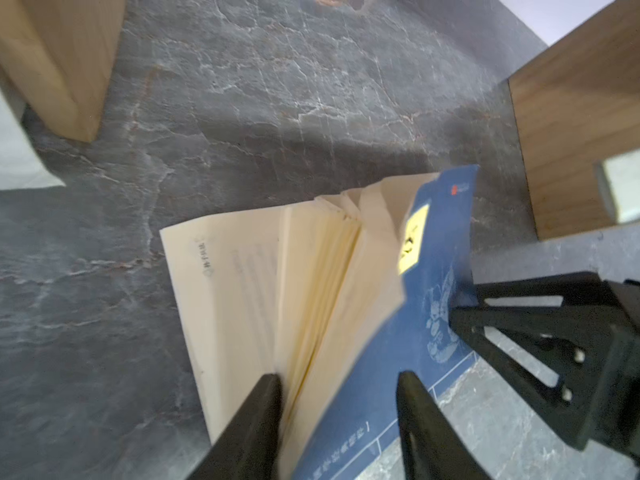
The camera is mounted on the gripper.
[request] How far away from the viewer does the surface at (552, 80) sit (centimeters)?
[reply] 27.9
[request] What's the camera depth reading for the surface at (83, 434) (centimeters)?
[reply] 10.4
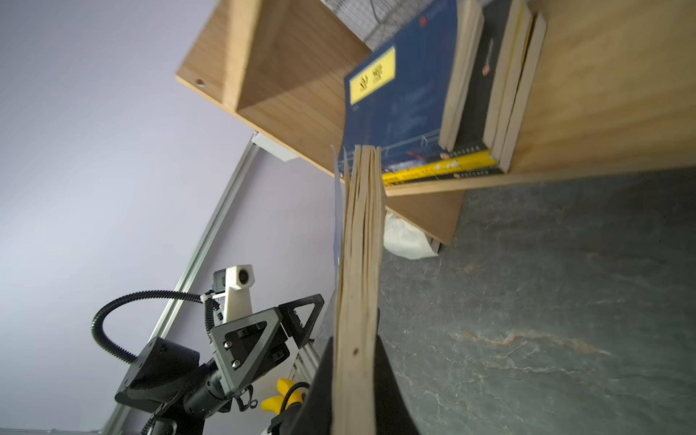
[request] How far away from the viewer does the surface at (613, 415) sit (centimeters)?
[reply] 23.9
[request] What's the camera depth reading for the surface at (549, 285) (centimeters)?
[reply] 32.1
